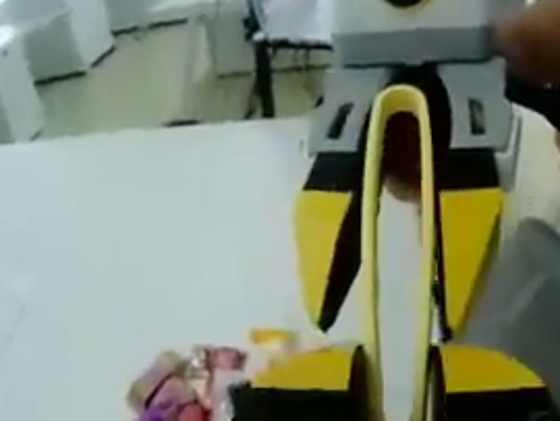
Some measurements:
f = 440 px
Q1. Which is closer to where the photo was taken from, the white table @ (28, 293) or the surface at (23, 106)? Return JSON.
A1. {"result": "white table @ (28, 293)"}

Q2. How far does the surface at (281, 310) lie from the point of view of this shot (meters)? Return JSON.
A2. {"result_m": 0.505}

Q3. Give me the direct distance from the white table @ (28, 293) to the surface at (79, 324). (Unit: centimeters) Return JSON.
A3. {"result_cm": 13.7}

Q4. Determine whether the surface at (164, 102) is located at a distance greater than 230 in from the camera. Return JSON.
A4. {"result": false}

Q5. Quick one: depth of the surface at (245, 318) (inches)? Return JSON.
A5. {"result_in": 19.9}

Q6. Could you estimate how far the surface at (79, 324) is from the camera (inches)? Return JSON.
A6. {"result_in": 21.0}

